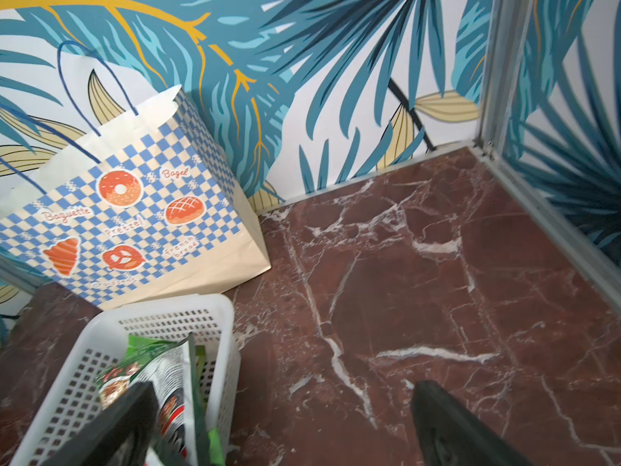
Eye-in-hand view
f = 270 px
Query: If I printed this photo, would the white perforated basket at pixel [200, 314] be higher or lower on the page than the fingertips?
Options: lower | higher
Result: higher
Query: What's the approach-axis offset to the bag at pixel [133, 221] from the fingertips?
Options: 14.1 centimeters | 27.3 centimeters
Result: 27.3 centimeters
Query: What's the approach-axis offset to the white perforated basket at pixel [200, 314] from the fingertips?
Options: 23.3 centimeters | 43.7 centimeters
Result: 23.3 centimeters
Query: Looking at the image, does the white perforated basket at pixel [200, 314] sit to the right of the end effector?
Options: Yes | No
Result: No
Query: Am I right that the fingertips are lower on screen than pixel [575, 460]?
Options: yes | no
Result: no
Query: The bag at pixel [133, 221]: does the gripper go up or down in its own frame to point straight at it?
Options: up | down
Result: down
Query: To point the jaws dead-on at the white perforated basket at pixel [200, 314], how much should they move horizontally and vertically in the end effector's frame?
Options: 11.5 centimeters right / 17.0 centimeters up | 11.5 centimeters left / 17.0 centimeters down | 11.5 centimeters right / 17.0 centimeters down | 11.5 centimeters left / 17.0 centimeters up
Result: 11.5 centimeters left / 17.0 centimeters down
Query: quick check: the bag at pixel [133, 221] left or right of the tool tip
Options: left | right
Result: left
